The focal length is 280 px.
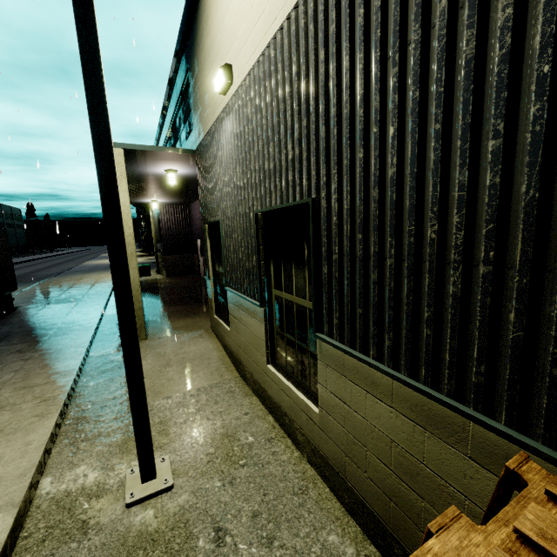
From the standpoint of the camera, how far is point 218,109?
5.37m

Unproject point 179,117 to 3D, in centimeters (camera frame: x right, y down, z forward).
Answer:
(-339, -552, 957)

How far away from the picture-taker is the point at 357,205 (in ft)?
7.91

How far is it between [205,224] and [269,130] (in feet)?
13.3

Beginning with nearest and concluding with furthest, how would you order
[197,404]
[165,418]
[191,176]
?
[165,418]
[197,404]
[191,176]

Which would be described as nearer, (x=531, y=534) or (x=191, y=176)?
(x=531, y=534)

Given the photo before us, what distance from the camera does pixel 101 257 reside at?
5162 centimetres

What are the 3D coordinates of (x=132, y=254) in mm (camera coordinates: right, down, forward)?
(-3740, -614, 7145)

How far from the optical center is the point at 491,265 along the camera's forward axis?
155cm

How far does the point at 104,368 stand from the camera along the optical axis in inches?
268

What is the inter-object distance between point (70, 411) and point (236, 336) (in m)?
3.30

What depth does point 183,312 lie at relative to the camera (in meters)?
10.1

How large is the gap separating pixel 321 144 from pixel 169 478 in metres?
4.31

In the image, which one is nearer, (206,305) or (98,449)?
(98,449)

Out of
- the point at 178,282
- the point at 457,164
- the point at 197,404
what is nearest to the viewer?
the point at 457,164

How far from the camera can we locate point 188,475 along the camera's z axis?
364cm

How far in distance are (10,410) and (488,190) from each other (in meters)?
7.28

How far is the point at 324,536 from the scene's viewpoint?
2.84m

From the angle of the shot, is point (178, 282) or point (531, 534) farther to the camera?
point (178, 282)

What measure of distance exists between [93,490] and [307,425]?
9.19ft

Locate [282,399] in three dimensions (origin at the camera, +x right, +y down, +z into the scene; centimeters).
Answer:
(6, 185, 427)

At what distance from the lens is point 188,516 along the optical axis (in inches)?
122

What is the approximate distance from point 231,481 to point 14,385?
5358 mm
